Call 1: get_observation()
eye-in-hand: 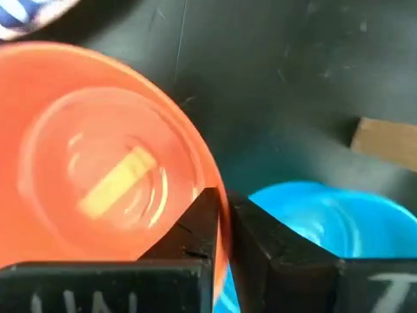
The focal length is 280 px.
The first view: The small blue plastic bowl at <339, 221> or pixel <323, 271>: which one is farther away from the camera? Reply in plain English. My answer is the small blue plastic bowl at <339, 221>.
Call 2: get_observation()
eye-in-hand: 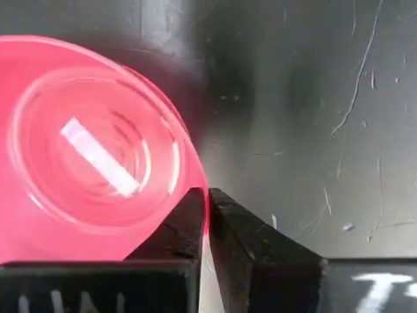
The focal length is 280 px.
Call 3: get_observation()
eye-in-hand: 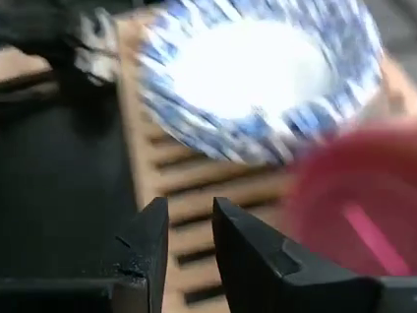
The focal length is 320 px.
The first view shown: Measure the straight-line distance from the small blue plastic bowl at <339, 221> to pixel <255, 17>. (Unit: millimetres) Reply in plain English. I get 123 millimetres.
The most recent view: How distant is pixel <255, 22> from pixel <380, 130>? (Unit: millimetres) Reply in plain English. Close to 158 millimetres.
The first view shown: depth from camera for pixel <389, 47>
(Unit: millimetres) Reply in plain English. I'd say 162 millimetres.
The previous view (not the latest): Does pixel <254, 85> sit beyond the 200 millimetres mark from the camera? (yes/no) No
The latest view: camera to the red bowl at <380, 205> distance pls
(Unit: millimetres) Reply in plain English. I'd estimate 215 millimetres.
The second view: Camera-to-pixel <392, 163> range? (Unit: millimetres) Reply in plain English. About 148 millimetres from the camera.
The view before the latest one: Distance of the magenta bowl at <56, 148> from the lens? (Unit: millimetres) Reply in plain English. Maybe 131 millimetres.
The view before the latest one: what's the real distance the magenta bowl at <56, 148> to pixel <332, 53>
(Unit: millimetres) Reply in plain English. Approximately 134 millimetres.
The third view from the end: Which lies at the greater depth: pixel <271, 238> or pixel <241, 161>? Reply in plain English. I'd go with pixel <241, 161>.
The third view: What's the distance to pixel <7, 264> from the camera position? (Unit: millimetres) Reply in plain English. It's 397 millimetres away.
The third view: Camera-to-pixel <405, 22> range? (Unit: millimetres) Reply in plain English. I'd say 1566 millimetres.
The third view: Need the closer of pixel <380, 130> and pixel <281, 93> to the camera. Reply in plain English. It looks like pixel <380, 130> is nearer.
